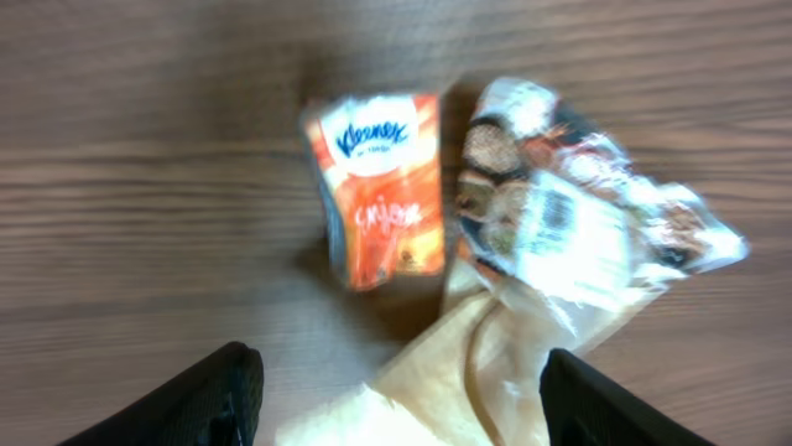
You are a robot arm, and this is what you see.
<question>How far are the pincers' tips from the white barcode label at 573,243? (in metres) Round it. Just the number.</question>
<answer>0.08</answer>
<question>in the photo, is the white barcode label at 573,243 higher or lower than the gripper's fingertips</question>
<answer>higher</answer>
